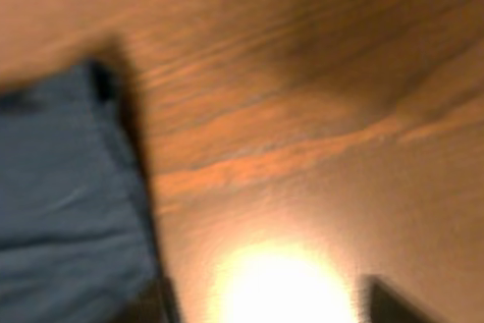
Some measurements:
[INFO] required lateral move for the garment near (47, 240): Left.
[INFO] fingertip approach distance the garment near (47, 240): 0.123 meters.
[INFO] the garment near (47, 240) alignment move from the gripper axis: Left by 0.155 meters and down by 0.065 meters.
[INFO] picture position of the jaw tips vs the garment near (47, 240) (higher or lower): Lower.
